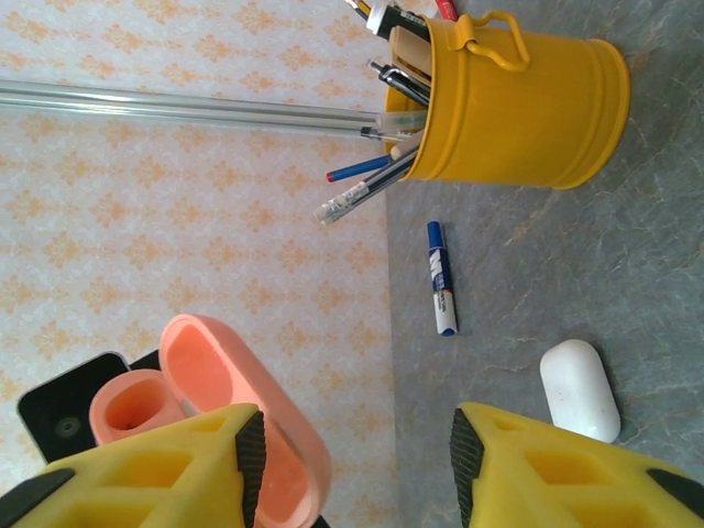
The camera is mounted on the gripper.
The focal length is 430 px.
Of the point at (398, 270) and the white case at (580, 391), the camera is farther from the point at (398, 270).
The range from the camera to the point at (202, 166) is 76.3cm.
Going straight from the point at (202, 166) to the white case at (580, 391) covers 70.0cm.
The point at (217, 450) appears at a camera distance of 6.9cm.
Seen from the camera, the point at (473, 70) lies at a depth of 21.5cm.
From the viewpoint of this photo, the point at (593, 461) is 6.6cm away.
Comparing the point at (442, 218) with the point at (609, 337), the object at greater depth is the point at (442, 218).
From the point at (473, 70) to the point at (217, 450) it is 20.9cm.
